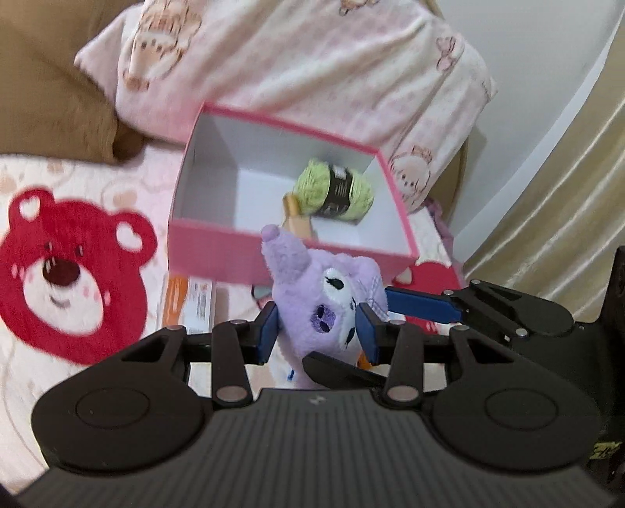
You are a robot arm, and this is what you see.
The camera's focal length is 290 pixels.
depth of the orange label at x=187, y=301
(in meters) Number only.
0.270
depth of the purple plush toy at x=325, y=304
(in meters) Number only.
0.144
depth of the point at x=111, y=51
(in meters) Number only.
0.255
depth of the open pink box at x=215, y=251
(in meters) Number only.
0.268
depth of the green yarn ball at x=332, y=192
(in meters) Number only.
0.408
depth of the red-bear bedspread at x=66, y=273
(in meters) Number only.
0.235
